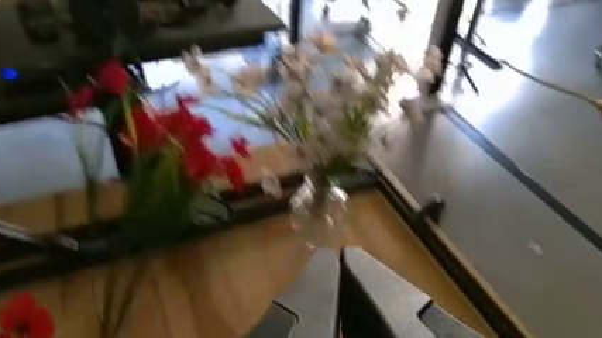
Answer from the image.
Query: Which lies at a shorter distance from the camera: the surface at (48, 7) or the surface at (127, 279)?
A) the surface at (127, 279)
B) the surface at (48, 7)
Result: A
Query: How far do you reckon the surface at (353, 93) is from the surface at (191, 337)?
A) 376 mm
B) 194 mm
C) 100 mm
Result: A
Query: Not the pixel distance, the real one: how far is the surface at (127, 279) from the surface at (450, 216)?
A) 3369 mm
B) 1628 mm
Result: B
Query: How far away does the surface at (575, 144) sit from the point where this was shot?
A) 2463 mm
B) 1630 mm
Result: A
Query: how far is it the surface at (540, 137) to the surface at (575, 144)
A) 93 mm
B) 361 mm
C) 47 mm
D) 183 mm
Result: D
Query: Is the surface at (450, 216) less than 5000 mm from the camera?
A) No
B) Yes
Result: B
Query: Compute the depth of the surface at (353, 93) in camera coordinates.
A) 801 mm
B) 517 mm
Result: B
